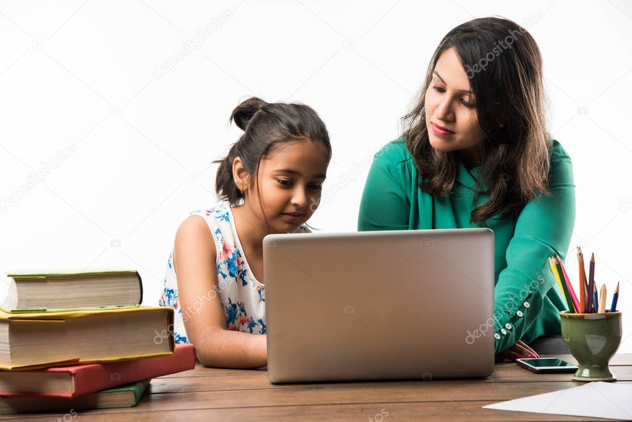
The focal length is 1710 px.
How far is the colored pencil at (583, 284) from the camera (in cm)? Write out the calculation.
Edges: (581, 249), (583, 312)
Actual span across the line of sight ≈ 10.1 cm
Apparent span = sqrt((583 - 581)^2 + (312 - 249)^2) = 63 px
Depth = focal length * actual span / apparent span = 1710 * 10.1 / 63 = 274.1 cm
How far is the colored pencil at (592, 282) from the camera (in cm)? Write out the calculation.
Edges: (592, 253), (592, 312)
Actual span across the line of sight ≈ 9.5 cm
Apparent span = 312 - 253 = 59 px
Depth = focal length * actual span / apparent span = 1710 * 9.5 / 59 = 275.3 cm
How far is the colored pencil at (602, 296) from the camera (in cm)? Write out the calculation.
Edges: (603, 283), (601, 313)
Actual span across the line of sight ≈ 4.7 cm
Apparent span = sqrt((603 - 601)^2 + (313 - 283)^2) = 30 px
Depth = focal length * actual span / apparent span = 1710 * 4.7 / 30 = 267.9 cm
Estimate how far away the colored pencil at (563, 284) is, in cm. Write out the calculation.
Edges: (552, 256), (575, 311)
Actual span across the line of sight ≈ 9.6 cm
Apparent span = sqrt((575 - 552)^2 + (311 - 256)^2) = 60 px
Depth = focal length * actual span / apparent span = 1710 * 9.6 / 60 = 273.6 cm
